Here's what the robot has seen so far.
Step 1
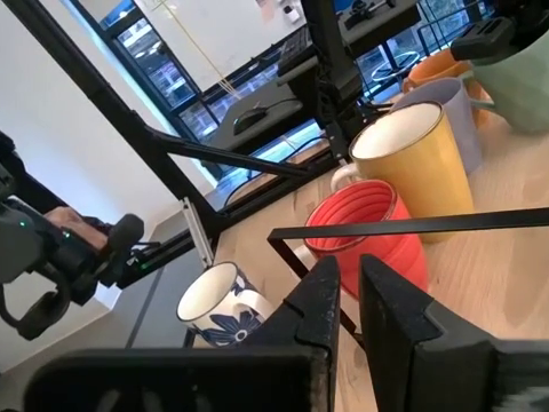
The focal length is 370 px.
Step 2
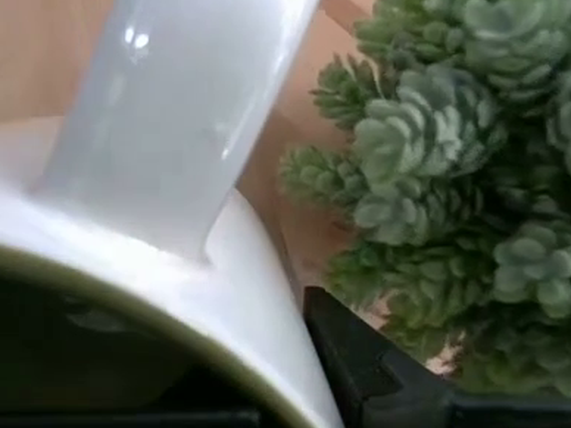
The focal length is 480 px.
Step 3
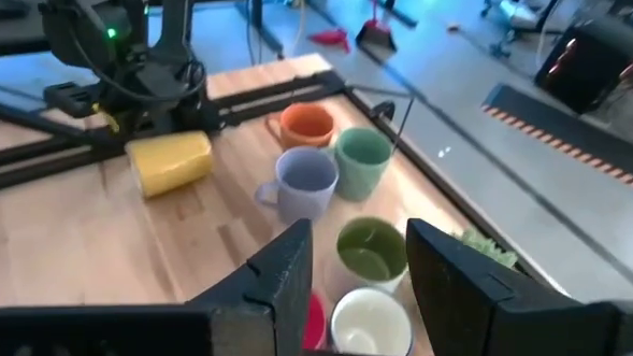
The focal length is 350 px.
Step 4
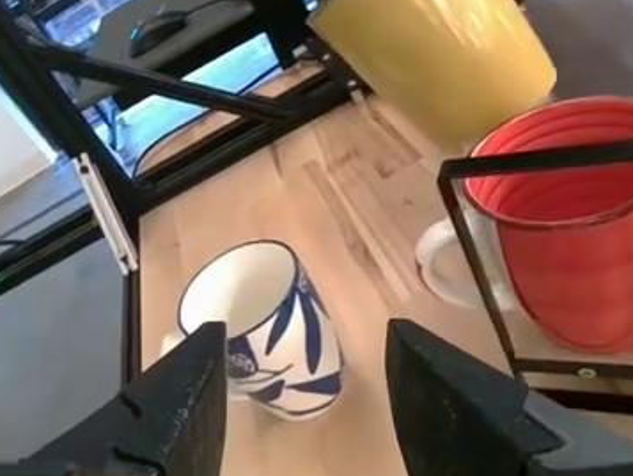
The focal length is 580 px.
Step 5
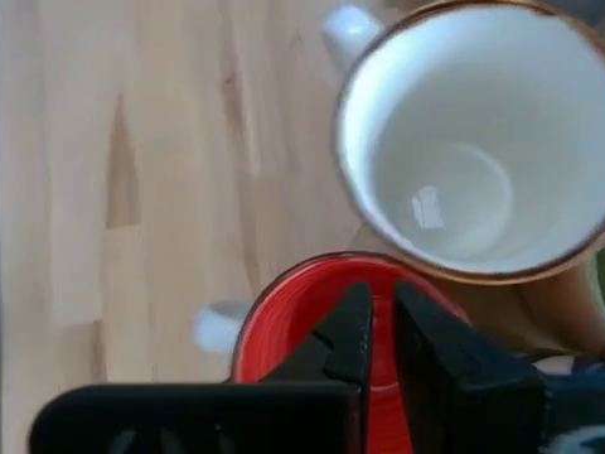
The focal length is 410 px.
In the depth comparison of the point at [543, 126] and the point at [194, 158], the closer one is the point at [543, 126].
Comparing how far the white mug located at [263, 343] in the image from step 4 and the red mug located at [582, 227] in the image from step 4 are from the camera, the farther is the white mug.
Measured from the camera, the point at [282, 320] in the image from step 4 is 0.33 meters away.
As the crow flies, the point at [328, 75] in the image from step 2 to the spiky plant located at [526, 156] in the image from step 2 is 0.05 meters.
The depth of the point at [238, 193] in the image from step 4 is 0.66 meters.
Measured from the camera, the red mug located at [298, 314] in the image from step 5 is 0.14 meters away.
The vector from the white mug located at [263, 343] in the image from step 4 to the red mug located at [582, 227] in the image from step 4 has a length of 0.18 meters.
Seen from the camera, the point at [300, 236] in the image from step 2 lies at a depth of 0.16 meters.
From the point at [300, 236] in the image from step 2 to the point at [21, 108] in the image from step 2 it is 0.09 meters.
